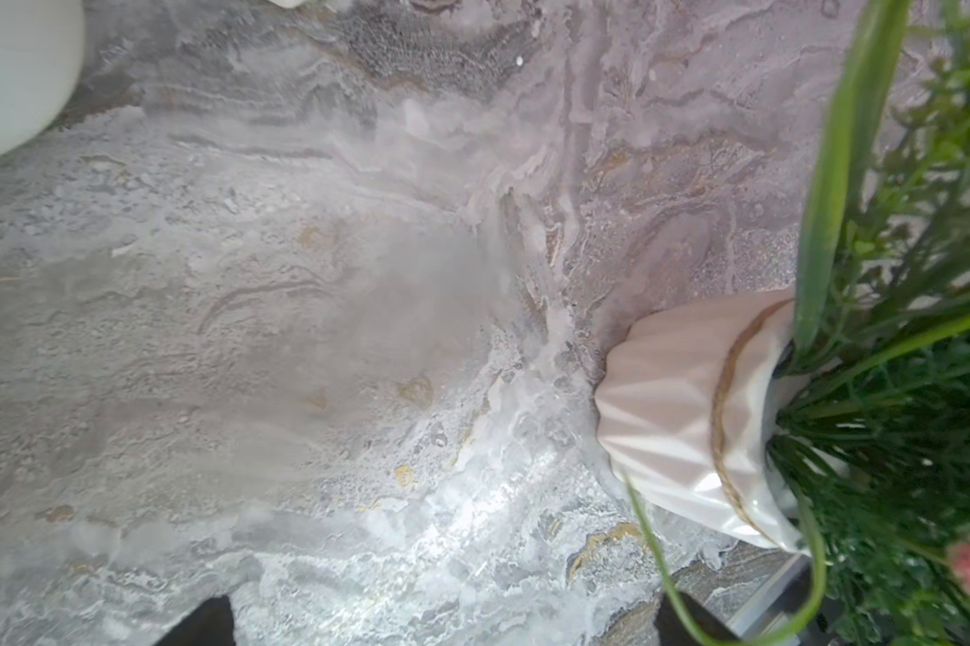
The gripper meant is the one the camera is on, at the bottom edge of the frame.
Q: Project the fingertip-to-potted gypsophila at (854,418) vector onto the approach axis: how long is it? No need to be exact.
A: Roughly 2 in.
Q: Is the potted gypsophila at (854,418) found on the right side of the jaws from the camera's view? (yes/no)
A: Yes.
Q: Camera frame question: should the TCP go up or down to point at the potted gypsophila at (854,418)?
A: Up.
